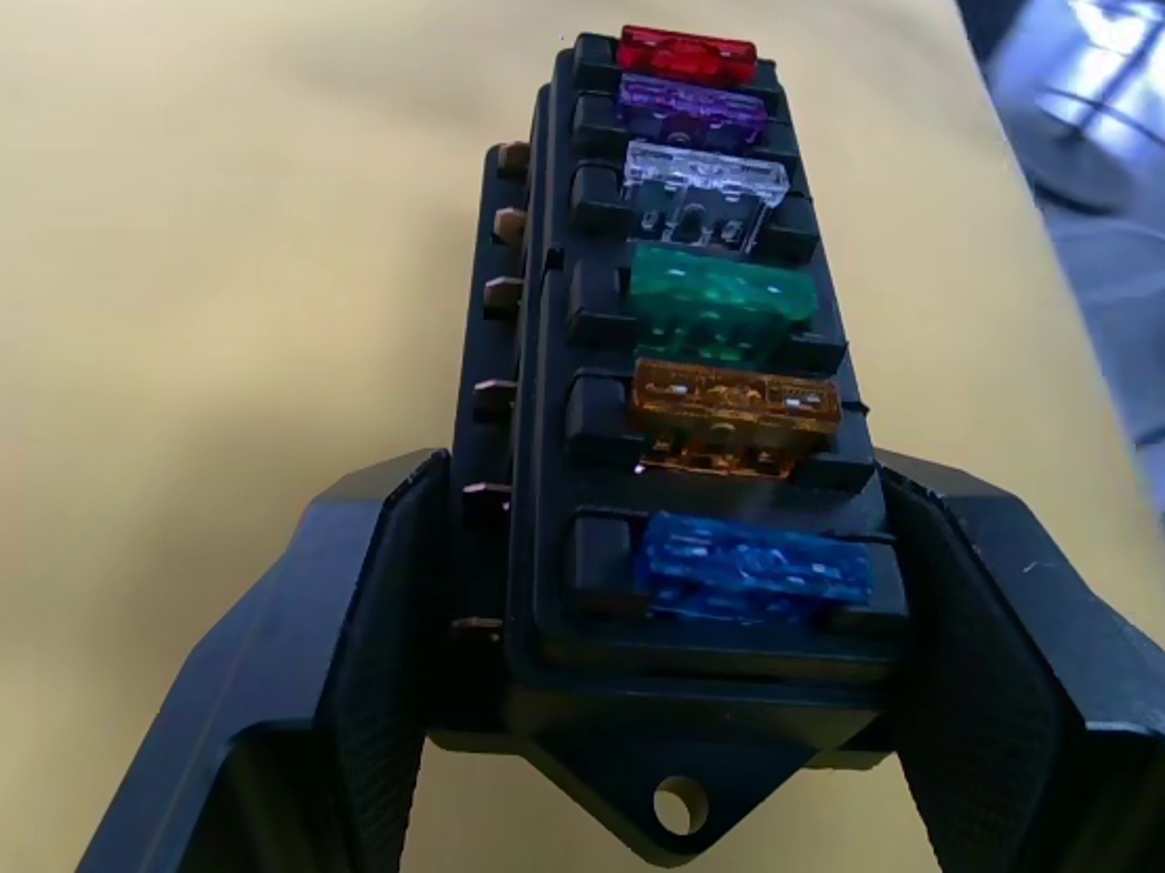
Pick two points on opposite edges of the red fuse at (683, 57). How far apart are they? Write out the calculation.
Real size ≈ 2.1 cm
Endpoints: (618, 48), (753, 67)
Apparent size = √((753 − 618)² + (67 − 48)²) = 136 px
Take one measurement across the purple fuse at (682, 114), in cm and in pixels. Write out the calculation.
Real size ≈ 2.0 cm
Endpoints: (619, 102), (761, 129)
Apparent size = √((761 − 619)² + (129 − 102)²) = 145 px
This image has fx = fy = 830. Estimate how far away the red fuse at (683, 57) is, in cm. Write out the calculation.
Depth = focal length × real size / apparent size = 830 × 2.1 / 136 = 12.8 cm
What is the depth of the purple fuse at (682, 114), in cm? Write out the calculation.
Depth = focal length × real size / apparent size = 830 × 2.0 / 145 = 11.4 cm
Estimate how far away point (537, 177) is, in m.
0.117
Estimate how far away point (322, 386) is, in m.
0.148
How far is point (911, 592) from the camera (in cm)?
7.8
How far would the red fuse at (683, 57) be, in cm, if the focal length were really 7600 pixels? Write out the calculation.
Depth = focal length × real size / apparent size = 7600 × 2.1 / 136 = 117.4 cm
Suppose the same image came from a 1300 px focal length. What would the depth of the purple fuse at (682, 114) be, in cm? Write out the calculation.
Depth = focal length × real size / apparent size = 1300 × 2.0 / 145 = 17.9 cm
